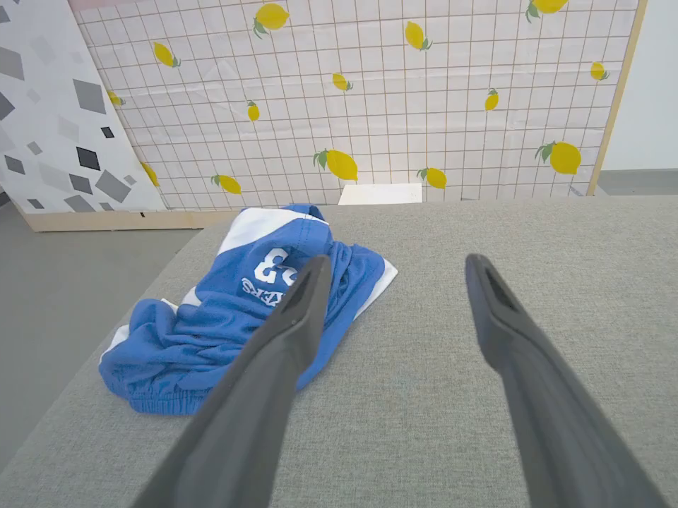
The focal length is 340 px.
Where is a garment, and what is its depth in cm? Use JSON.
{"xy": [169, 355], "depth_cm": 21.1}
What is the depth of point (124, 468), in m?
0.209
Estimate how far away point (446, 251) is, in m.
0.346
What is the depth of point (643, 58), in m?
0.885
